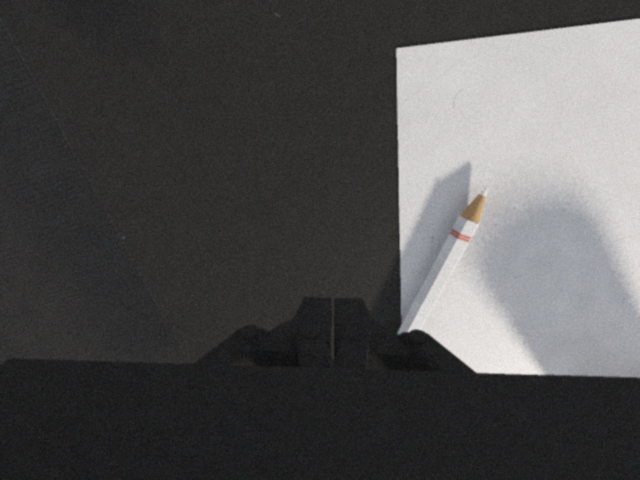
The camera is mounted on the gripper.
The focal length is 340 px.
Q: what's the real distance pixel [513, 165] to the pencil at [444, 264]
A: 2 in.
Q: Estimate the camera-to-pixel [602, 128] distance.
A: 5 in.
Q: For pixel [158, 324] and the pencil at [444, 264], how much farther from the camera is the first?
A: 35 in.
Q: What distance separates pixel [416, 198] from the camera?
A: 6 in.
